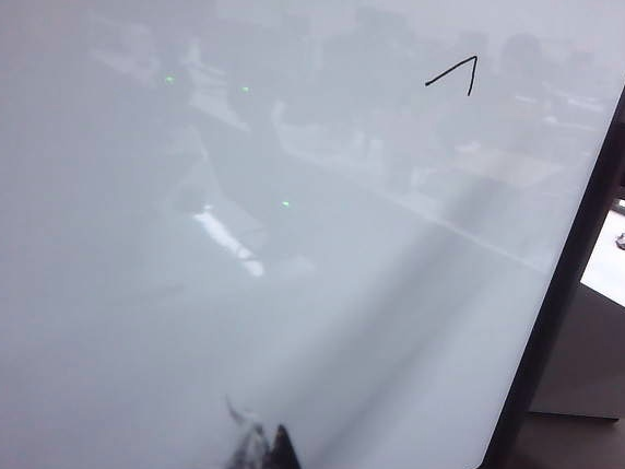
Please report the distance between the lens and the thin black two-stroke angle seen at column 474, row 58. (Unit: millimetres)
Roughly 375 millimetres

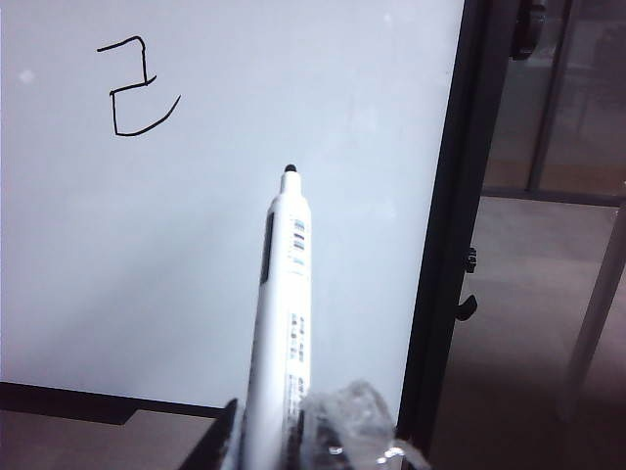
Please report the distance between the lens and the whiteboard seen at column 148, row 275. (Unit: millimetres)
Roughly 457 millimetres

